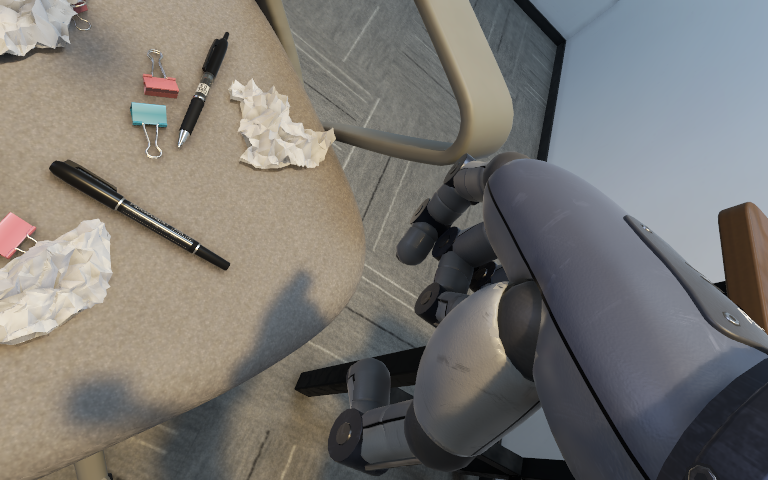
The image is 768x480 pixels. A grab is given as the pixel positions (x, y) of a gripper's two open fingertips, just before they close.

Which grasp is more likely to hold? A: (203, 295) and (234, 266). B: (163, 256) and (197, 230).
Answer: B

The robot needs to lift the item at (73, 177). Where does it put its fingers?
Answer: [[132, 238], [157, 206]]

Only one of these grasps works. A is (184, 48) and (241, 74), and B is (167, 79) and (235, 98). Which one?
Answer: A

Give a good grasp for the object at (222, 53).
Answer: [[186, 78], [220, 96]]

